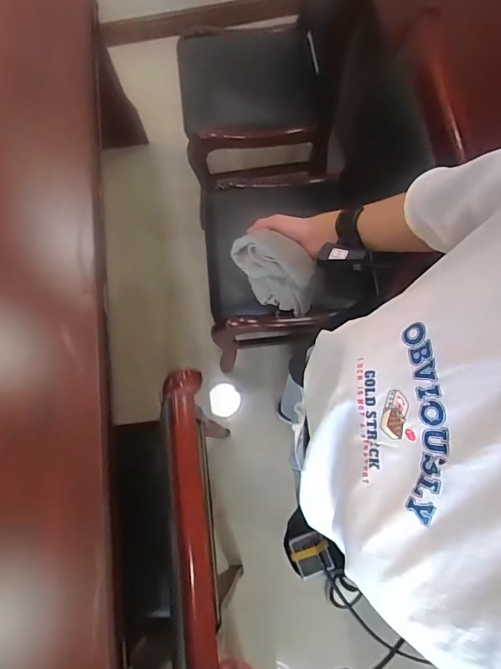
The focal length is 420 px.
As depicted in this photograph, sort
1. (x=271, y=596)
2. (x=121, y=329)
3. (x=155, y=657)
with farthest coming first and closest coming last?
(x=121, y=329)
(x=271, y=596)
(x=155, y=657)

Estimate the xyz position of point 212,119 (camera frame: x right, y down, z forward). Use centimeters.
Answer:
(-11.0, -62.0, 122.7)

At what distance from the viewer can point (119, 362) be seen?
58.35 inches

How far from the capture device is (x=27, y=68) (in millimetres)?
1322

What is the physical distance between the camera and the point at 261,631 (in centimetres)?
114.9

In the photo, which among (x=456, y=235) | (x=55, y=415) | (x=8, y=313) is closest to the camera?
(x=456, y=235)

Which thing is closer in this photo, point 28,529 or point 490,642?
point 490,642

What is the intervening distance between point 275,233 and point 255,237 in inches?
1.37

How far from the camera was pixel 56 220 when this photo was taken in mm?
1808

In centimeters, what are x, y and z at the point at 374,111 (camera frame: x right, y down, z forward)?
(40.4, -72.2, 137.9)

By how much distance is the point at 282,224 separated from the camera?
658 millimetres

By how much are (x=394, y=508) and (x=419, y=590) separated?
4.6cm

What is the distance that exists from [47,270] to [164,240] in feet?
2.18

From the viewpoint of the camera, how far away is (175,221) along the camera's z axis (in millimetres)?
1642

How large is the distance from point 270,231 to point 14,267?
1582 mm

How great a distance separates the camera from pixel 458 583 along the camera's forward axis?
23.1 cm

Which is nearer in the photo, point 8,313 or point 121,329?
point 121,329

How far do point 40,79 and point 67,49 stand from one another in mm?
129

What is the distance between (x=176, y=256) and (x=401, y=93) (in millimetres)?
942

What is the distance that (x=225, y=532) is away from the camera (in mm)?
1305

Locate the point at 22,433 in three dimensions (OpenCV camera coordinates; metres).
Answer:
(-1.090, 0.471, 2.030)

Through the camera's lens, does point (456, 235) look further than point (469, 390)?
Yes

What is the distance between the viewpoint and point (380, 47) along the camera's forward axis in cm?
119.0
